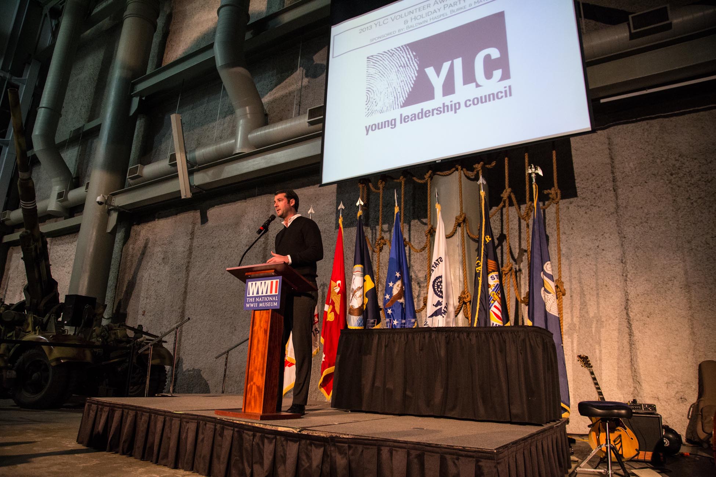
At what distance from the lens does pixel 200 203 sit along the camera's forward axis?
667 cm

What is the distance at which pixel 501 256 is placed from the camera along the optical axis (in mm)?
4141

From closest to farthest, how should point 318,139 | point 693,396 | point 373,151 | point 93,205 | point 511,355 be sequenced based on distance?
1. point 511,355
2. point 693,396
3. point 373,151
4. point 318,139
5. point 93,205

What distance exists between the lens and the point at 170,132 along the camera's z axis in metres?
7.52

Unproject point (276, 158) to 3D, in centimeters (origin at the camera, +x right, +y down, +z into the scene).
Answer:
(-94, -93, 541)

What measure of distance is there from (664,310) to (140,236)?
22.5ft

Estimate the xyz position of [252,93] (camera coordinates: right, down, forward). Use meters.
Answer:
(-1.36, -1.87, 6.00)

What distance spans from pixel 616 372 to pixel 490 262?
124 centimetres

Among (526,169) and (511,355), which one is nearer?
(511,355)

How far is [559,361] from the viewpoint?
3.19 m

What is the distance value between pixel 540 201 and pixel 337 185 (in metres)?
2.20

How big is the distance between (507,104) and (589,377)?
7.16 ft

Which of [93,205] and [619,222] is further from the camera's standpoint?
[93,205]

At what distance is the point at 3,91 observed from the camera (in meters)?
9.75

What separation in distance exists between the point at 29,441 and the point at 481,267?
121 inches

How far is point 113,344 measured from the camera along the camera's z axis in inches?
202

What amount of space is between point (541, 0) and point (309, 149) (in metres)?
2.63

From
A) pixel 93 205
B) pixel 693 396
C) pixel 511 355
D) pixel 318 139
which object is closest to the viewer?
pixel 511 355

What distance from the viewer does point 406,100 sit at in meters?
4.11

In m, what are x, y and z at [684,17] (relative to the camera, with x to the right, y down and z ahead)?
(2.45, -1.66, 3.50)

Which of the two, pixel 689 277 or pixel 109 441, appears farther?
pixel 689 277

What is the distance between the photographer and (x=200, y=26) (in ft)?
25.2

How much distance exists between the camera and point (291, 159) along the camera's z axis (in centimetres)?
527
